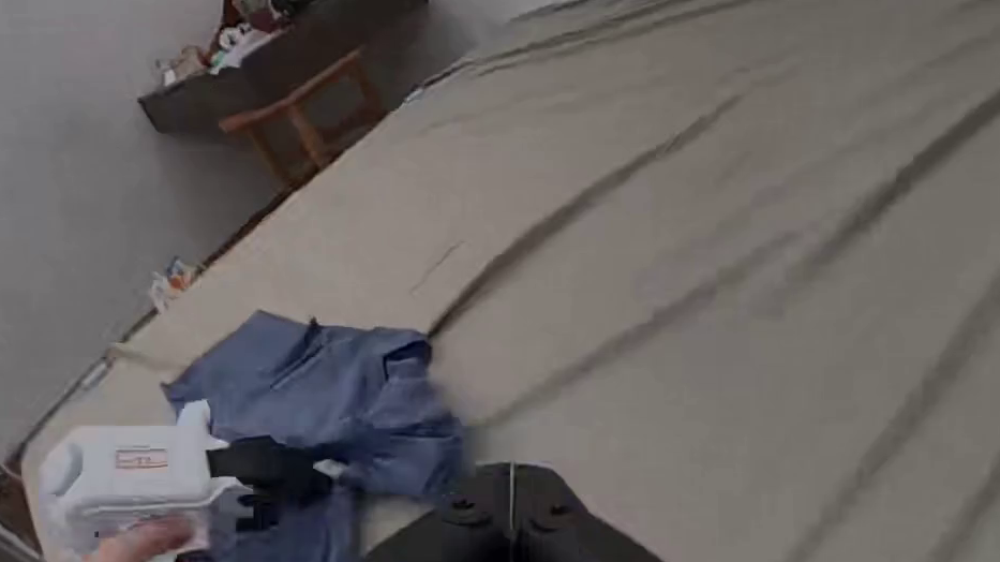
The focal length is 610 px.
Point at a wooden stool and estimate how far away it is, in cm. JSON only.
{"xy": [321, 143], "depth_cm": 142.6}
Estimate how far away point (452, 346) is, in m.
0.566
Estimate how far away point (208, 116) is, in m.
1.582
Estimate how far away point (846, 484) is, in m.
0.314
